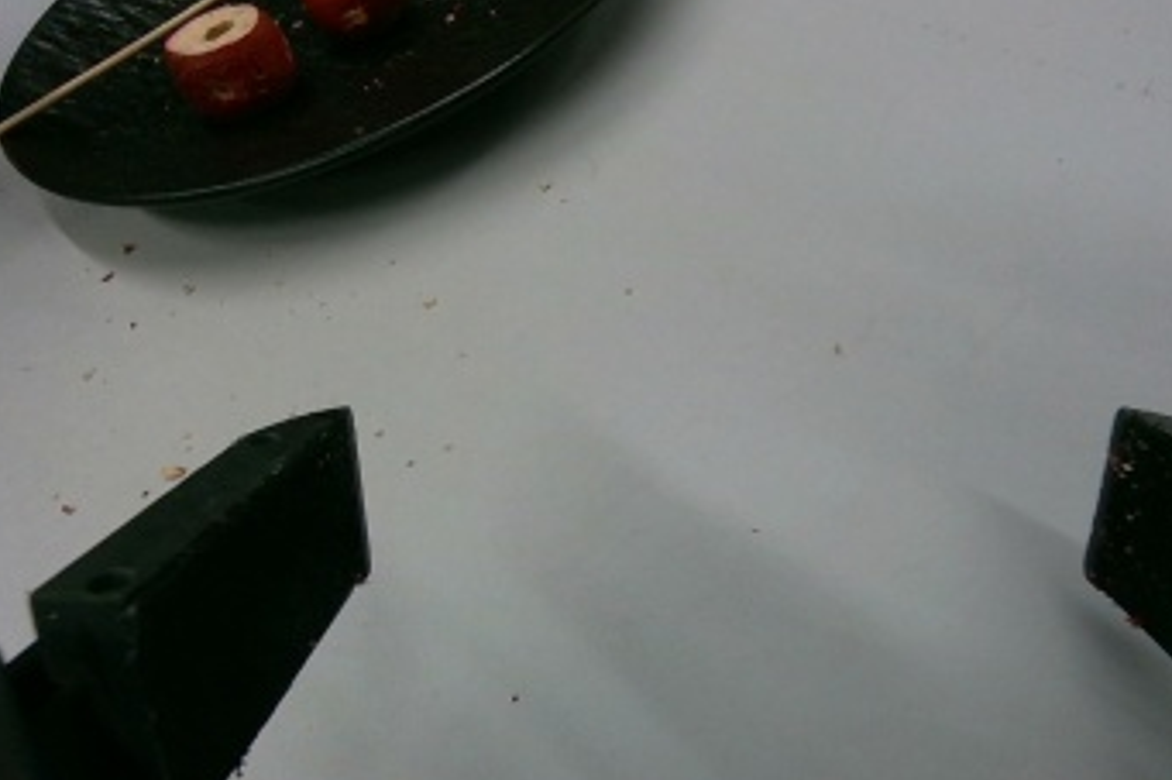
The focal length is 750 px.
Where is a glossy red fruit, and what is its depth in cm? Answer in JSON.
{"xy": [228, 53], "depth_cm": 18.9}
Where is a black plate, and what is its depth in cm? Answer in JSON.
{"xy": [118, 146], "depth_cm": 20.0}
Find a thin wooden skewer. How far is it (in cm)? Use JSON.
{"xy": [87, 77], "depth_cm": 21.9}
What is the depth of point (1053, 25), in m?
0.17
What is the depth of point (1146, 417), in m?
0.08
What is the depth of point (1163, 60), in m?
0.16
